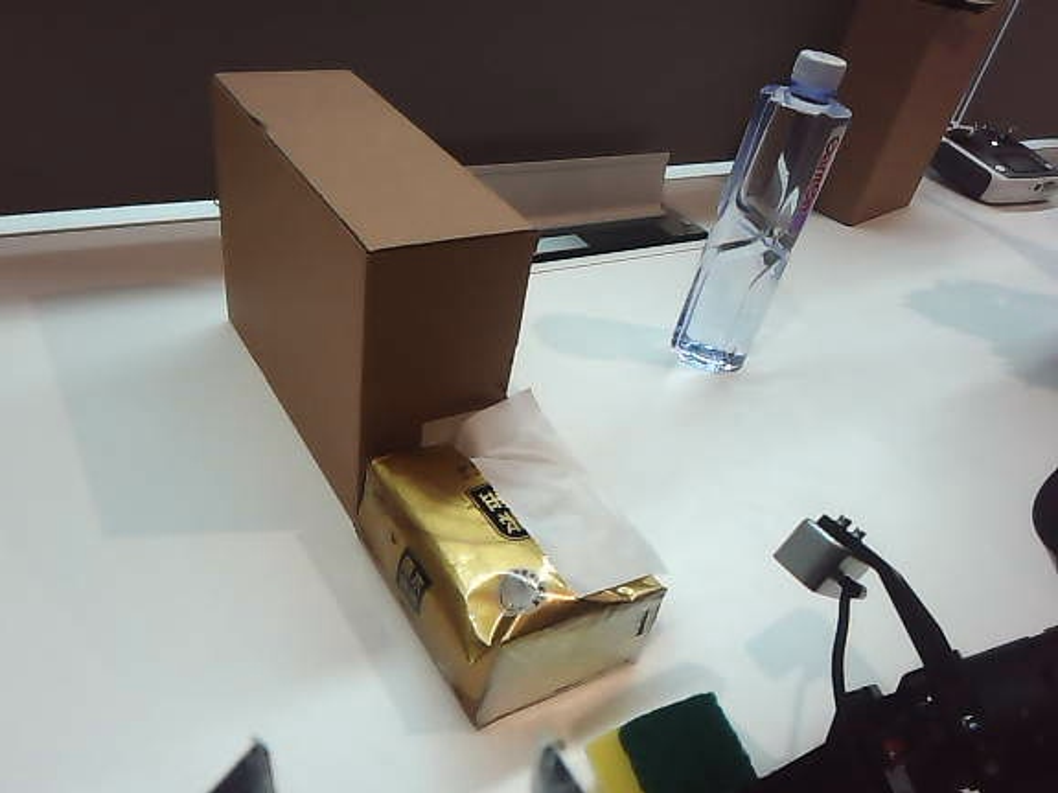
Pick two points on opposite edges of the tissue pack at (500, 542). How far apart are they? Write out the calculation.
Actual size ≈ 13.8 cm
Edge pixels: (442, 445), (583, 680)
Size in pixels = sqrt((583 - 442)^2 + (680 - 445)^2) = 274 px
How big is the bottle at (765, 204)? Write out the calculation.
Actual size ≈ 23.4 cm
Edge pixels: (701, 367), (826, 53)
Size in pixels = sqrt((826 - 701)^2 + (367 - 53)^2) = 338 px
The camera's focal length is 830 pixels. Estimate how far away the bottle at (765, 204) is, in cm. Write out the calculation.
Distance = focal length * actual size / size in pixels = 830 * 23.4 / 338 = 57.5 cm
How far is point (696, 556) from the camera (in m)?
0.498
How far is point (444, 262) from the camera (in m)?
0.387
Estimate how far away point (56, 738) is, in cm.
34.9
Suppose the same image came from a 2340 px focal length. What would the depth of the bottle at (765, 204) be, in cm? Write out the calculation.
Distance = focal length * actual size / size in pixels = 2340 * 23.4 / 338 = 162.0 cm
